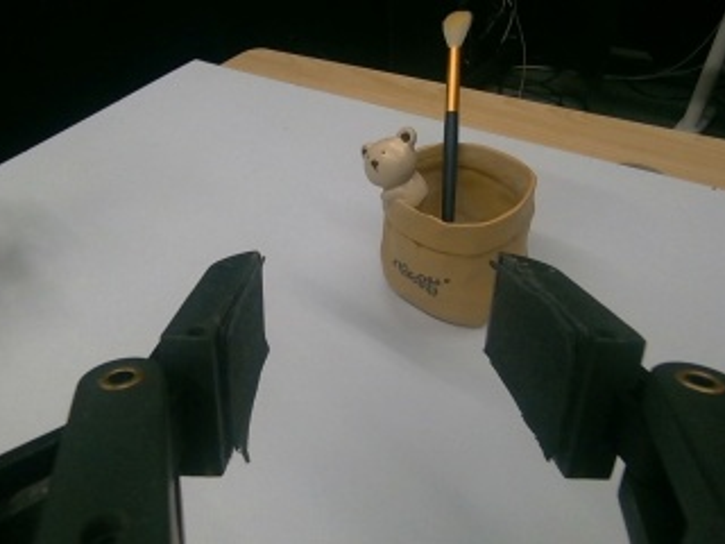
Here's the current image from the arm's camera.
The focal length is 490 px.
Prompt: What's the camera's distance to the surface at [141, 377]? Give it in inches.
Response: 2.6 in

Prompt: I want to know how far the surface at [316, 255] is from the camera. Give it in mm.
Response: 347 mm

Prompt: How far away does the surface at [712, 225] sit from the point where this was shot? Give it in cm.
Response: 31.6 cm

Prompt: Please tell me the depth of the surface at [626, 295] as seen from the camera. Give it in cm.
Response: 28.7 cm

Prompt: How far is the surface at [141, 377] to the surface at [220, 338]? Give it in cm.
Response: 1.2 cm

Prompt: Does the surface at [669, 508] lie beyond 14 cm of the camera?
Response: no

